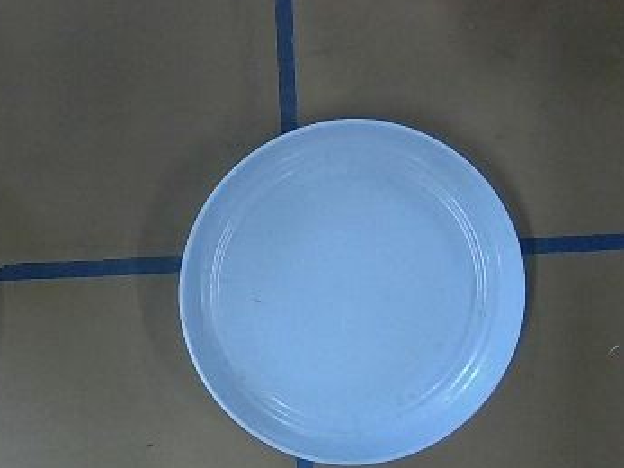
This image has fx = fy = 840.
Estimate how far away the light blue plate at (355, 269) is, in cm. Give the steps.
Real size ≈ 20.1 cm
Edges: (352, 119), (352, 463)
Size in the image = 463 − 119 = 344 px
Distance = focal length × real size / size in the image = 840 × 20.1 / 344 = 49.1 cm
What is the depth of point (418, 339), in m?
0.503
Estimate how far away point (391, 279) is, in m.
0.500
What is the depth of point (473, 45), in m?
0.495
